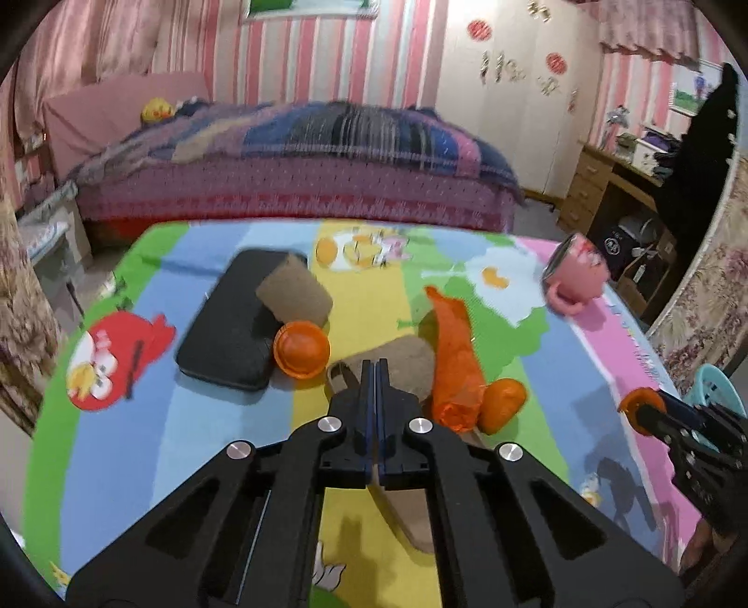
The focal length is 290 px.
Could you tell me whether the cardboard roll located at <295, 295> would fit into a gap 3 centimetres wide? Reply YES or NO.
NO
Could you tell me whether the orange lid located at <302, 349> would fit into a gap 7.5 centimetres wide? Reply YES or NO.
YES
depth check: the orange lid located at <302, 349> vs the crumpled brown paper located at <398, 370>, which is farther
orange lid
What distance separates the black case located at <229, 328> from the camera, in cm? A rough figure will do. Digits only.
21
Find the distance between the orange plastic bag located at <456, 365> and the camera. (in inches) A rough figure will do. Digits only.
7
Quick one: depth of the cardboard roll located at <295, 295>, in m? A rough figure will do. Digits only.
0.21
